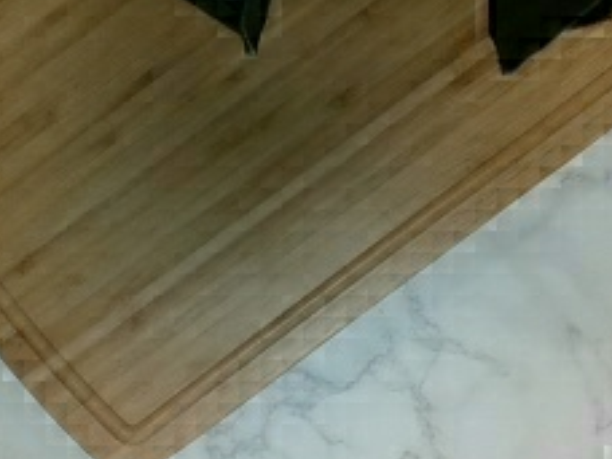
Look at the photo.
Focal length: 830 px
Query: Work out how far the cutting board seen at (216, 210) is from the surface at (540, 433).
Result: 0.201 m
Query: I want to know how far the surface at (189, 250) is from the camera.
Result: 0.433 m
Query: So is the surface at (567, 124) further from the camera than 0.3 m, would you say? Reply YES or NO.
Result: YES
